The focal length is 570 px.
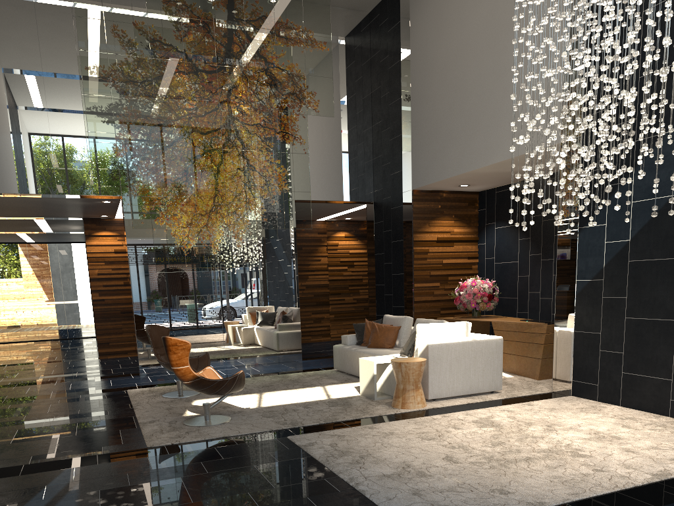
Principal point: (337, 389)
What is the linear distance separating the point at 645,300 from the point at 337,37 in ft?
23.8

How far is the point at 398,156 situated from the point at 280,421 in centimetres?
579

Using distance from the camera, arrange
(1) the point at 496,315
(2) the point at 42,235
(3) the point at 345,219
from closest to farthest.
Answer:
(1) the point at 496,315 → (3) the point at 345,219 → (2) the point at 42,235

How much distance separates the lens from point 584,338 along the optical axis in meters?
6.23

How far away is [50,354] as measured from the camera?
12.9m

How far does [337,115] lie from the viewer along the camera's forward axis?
9874 millimetres

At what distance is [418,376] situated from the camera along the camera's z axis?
20.0 feet

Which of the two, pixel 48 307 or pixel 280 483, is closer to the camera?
pixel 280 483

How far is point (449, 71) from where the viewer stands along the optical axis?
794cm

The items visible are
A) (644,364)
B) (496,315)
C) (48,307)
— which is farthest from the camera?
(48,307)

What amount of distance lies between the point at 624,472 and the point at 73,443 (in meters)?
4.62

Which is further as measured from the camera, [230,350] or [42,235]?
[42,235]

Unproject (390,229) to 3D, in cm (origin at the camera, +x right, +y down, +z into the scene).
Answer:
(94, -279, 993)

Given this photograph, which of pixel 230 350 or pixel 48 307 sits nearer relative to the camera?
pixel 230 350

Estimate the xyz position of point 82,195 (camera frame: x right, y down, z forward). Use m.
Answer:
(-3.83, -2.92, 8.55)

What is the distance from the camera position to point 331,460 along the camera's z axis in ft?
14.6

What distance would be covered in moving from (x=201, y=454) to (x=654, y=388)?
4320 millimetres

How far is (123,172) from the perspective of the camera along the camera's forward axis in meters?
7.88

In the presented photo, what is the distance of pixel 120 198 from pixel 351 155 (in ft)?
13.2

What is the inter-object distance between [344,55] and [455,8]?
2.63 m

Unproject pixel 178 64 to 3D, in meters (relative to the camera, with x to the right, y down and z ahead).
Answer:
(-2.21, -4.54, 7.94)

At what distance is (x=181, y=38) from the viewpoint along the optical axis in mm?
7898

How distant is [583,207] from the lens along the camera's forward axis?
4527 millimetres
